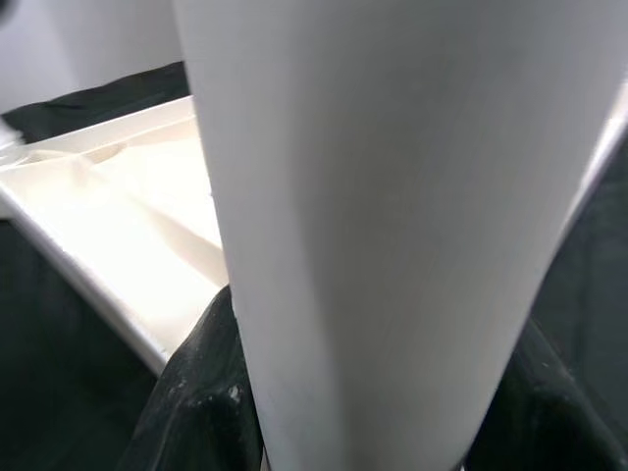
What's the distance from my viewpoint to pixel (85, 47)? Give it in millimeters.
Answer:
Around 830mm.
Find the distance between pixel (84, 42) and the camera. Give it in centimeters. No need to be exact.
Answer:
Roughly 83cm from the viewpoint.
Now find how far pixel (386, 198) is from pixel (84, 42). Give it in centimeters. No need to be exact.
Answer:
99cm or so.
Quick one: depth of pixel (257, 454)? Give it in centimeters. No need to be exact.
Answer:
6cm.
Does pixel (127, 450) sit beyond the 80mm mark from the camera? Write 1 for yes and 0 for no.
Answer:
0
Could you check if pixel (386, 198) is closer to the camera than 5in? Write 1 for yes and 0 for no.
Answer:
1
